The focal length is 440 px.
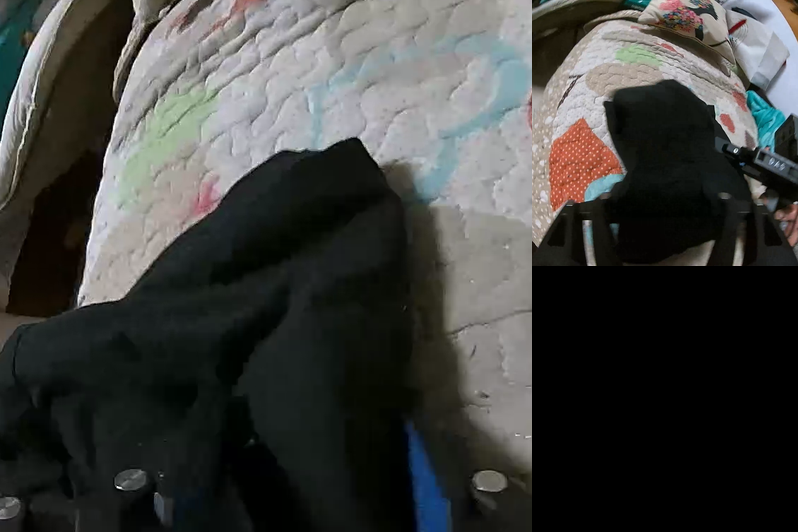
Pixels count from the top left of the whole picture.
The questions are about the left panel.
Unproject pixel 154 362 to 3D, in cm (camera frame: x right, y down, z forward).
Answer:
(-3.8, 3.3, 14.4)

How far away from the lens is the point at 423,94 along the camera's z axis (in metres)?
0.157

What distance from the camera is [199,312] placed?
14.6 centimetres

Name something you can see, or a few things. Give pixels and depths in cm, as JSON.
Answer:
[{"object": "pants", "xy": [255, 320], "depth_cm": 13.6}]

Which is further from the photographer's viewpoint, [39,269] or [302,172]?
[39,269]

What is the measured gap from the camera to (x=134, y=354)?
146 mm

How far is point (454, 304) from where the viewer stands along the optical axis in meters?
0.123

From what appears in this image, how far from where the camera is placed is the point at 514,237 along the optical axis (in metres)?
0.116

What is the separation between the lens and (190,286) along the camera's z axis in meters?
0.157

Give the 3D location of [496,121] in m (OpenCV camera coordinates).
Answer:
(0.080, -0.052, 0.131)

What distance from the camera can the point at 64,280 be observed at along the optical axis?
47.62 inches

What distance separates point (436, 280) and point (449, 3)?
13.3 centimetres

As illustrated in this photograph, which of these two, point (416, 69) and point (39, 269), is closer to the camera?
point (416, 69)

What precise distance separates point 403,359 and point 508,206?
0.059 meters

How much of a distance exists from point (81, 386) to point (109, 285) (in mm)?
126

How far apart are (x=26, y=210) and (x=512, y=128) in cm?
130.1

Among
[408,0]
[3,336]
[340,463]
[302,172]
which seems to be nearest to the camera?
[340,463]

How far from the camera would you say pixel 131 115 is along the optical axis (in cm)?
35.6
